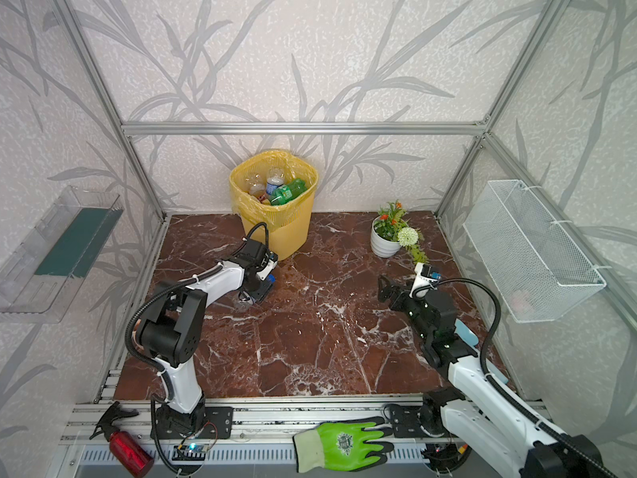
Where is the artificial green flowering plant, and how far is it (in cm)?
(392, 225), 99.1 cm
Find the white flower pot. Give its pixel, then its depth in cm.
(384, 247), 102.9 cm
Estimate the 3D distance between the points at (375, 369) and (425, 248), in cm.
51.6
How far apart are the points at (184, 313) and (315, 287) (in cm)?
58.1
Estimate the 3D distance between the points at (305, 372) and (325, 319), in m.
0.174
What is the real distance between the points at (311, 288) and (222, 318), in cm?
31.1
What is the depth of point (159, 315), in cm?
50.5
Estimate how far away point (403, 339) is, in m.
0.892
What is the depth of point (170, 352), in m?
0.490
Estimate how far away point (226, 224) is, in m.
1.215
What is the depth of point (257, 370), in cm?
83.6
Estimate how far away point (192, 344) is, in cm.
50.6
